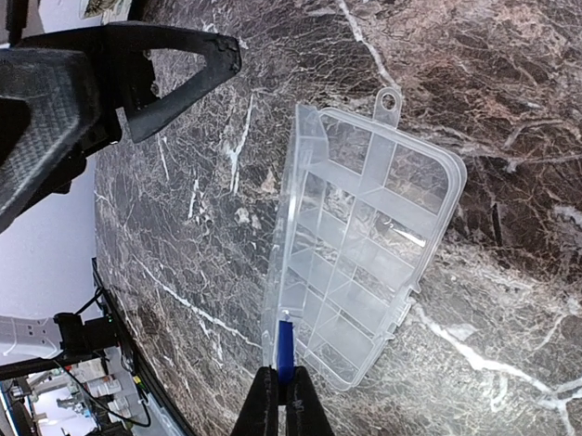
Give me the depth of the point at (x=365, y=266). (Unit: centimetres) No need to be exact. About 15cm from the camera.
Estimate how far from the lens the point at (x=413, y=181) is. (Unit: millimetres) 132mm.
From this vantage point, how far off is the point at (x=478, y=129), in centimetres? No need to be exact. Maybe 11cm.
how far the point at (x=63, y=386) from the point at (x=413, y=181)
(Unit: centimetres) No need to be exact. About 157cm.
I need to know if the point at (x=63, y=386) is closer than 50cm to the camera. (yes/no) No.
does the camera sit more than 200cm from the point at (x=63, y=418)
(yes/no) Yes.
